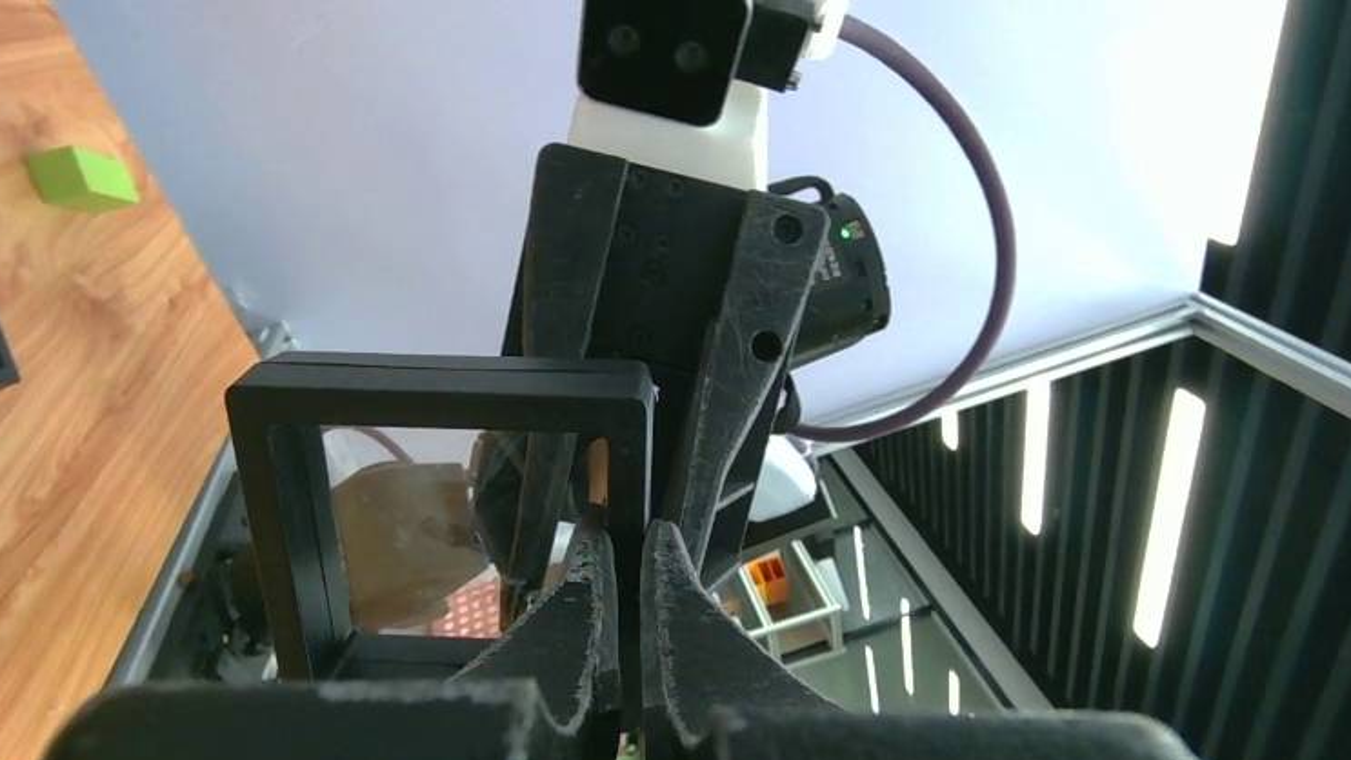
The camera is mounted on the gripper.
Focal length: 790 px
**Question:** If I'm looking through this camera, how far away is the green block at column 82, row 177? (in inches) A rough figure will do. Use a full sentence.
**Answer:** The distance between the lens and the green block at column 82, row 177 is 16in.

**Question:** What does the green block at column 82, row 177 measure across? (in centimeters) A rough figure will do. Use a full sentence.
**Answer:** In reality, the green block at column 82, row 177 is 3cm wide.

